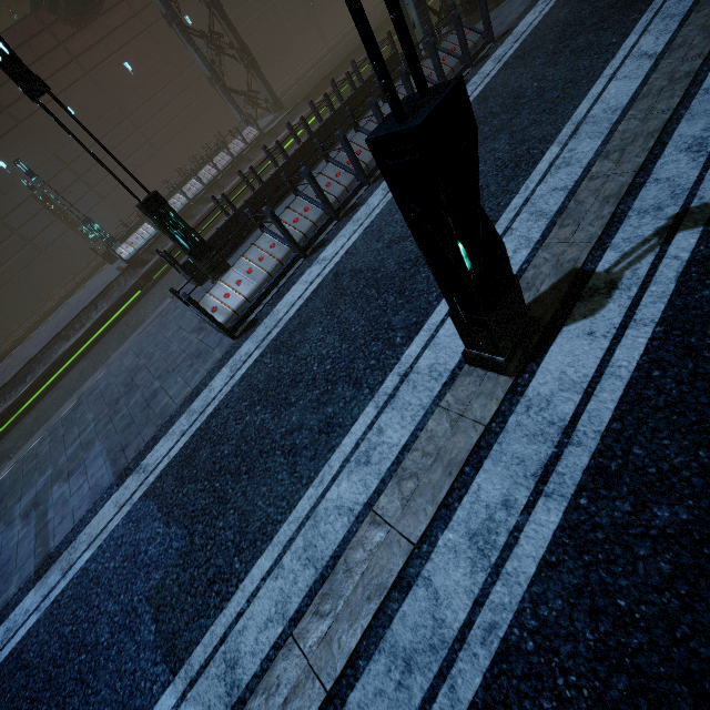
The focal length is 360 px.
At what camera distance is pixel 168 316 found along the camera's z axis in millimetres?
10094

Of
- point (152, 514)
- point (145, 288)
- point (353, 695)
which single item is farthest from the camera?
point (145, 288)

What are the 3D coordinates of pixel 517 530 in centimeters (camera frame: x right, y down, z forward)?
(126, 137, 276)

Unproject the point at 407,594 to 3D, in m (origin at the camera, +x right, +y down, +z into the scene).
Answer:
(0.43, 1.96, 2.91)

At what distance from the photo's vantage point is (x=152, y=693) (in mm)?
3498

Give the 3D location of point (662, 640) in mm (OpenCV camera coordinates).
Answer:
(1795, 1666, 2070)

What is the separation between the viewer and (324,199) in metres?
7.61

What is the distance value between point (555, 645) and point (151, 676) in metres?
3.88

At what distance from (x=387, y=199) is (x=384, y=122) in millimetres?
5419

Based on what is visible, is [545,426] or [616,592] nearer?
[616,592]

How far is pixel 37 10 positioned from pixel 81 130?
694 centimetres

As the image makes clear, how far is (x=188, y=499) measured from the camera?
4.95 metres

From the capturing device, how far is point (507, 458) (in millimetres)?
3123

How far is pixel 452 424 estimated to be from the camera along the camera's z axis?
3562mm

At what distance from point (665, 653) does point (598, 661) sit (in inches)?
14.0

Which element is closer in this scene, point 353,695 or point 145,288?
point 353,695

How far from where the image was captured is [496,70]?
855 cm

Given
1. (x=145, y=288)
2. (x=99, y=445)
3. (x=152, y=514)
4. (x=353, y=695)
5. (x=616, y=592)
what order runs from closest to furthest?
(x=616, y=592)
(x=353, y=695)
(x=152, y=514)
(x=99, y=445)
(x=145, y=288)

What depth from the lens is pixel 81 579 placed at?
201 inches

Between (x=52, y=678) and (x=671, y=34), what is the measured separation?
1270cm

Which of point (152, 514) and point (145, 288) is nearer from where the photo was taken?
point (152, 514)

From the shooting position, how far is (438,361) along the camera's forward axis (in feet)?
13.6

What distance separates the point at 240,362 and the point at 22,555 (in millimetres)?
5161
